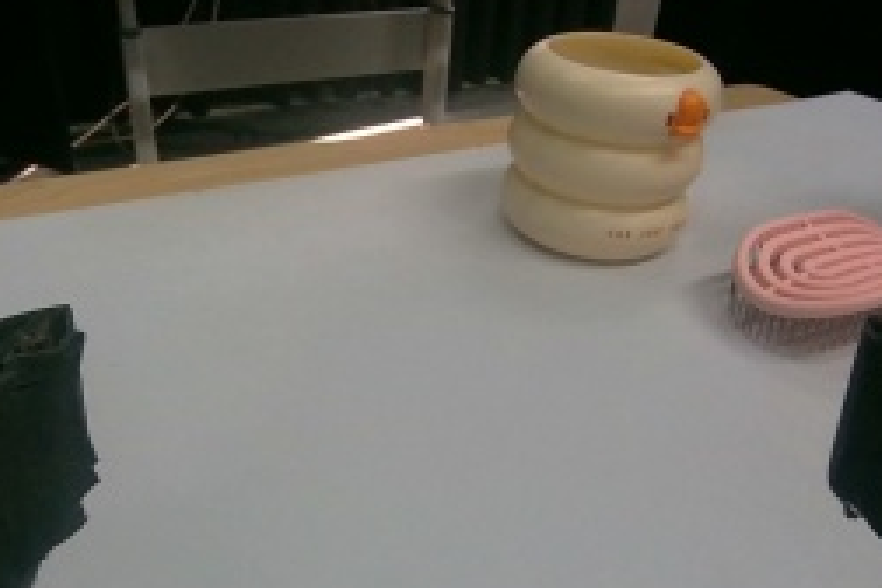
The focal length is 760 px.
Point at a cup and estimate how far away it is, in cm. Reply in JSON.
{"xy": [617, 92], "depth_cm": 35.3}
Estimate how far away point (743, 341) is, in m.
0.352
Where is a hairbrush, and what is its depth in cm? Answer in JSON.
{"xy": [827, 271], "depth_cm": 34.7}
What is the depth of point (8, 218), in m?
0.446
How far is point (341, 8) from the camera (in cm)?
203.0
